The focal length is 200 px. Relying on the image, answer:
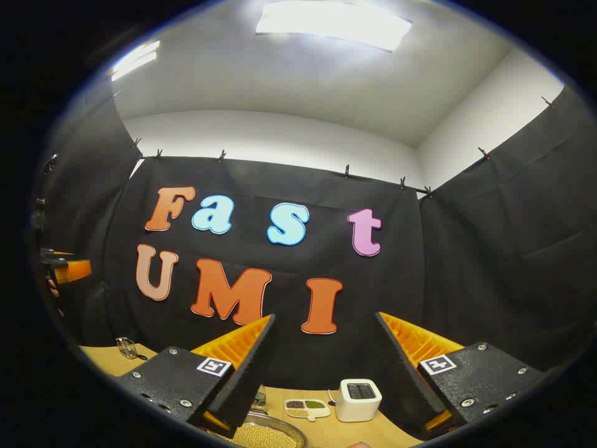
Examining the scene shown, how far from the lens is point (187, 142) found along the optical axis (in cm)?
146.7

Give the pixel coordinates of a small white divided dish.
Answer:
(306,407)

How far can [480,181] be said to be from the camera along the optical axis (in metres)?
0.448

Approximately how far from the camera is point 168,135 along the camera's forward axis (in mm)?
1443

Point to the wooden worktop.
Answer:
[354,433]

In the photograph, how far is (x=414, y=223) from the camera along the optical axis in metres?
0.738

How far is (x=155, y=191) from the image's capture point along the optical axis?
703 millimetres
